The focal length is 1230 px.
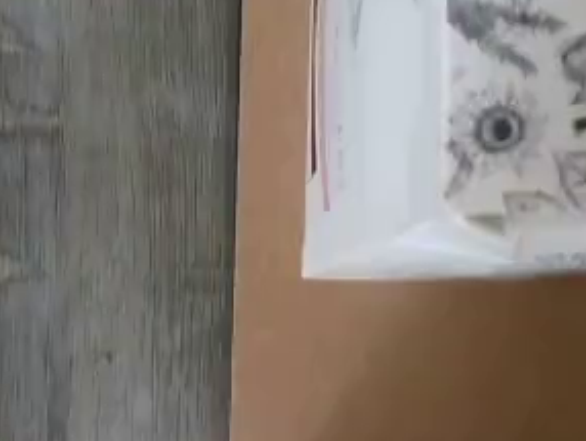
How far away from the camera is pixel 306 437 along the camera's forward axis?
13.85 inches

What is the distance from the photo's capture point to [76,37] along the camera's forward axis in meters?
0.426

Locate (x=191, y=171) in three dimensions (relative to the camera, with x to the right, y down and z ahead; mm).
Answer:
(-35, -17, 427)

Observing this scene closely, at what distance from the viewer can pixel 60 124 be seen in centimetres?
42.3

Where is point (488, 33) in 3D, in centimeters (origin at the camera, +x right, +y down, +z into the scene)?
(2.7, -2.6, 17.7)

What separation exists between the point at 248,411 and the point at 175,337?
2.99 inches

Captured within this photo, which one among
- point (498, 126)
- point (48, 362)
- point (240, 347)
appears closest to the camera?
point (498, 126)

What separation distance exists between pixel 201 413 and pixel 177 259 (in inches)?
2.11

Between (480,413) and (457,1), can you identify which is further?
(480,413)

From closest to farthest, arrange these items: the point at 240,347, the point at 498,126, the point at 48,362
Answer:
the point at 498,126, the point at 240,347, the point at 48,362

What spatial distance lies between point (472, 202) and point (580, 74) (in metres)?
0.023

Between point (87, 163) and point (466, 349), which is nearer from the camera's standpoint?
point (466, 349)

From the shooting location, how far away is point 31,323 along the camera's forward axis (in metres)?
0.415

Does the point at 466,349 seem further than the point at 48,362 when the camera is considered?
No

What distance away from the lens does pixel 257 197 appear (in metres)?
0.359

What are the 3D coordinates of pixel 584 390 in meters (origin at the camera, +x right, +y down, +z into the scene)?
(0.083, 0.049, 0.356)

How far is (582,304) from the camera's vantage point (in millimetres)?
359

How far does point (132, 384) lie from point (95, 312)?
0.091 ft

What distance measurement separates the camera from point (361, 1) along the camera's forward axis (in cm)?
24.3

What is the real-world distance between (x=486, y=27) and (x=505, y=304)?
0.625 ft

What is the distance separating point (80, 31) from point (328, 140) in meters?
0.167

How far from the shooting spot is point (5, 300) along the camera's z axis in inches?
16.31

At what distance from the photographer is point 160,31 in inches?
16.95
